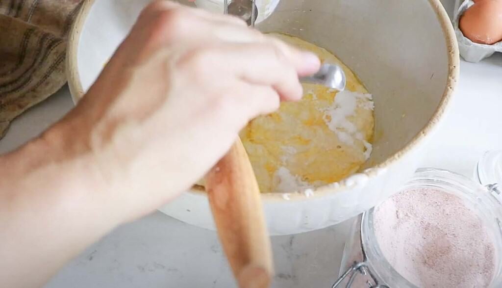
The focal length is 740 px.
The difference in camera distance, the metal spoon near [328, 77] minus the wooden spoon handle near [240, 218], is 9.6 centimeters.
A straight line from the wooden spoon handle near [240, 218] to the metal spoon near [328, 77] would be 15.0 centimeters long.
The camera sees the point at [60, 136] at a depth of 45.0 centimeters.
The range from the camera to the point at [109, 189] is 44.2 centimeters.
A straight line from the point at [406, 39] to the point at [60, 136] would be 39.2 centimeters long.
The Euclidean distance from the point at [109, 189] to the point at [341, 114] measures 36.3 centimeters.
